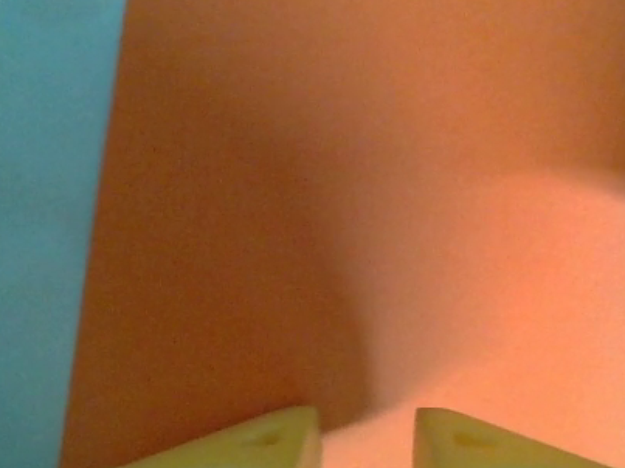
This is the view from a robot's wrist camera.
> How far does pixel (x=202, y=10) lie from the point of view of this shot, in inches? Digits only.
2.6
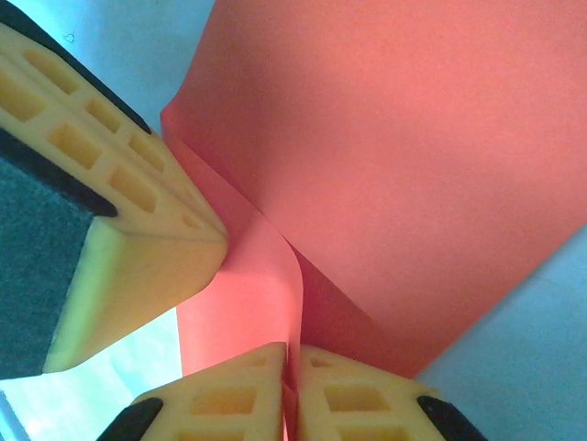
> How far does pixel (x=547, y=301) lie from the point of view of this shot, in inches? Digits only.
2.6
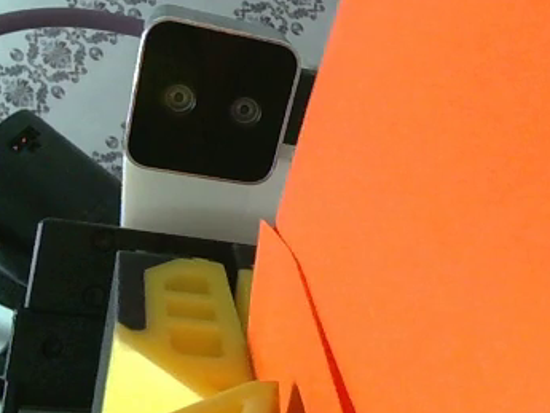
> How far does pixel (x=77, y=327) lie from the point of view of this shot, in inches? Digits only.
6.8
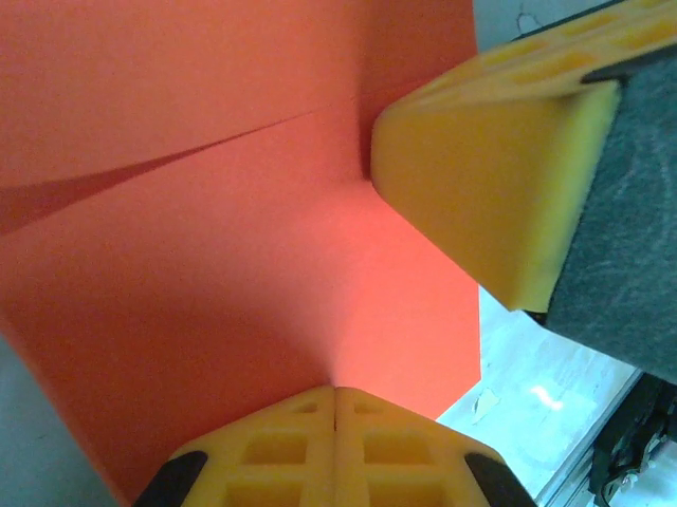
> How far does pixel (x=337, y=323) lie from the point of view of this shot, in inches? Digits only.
3.4
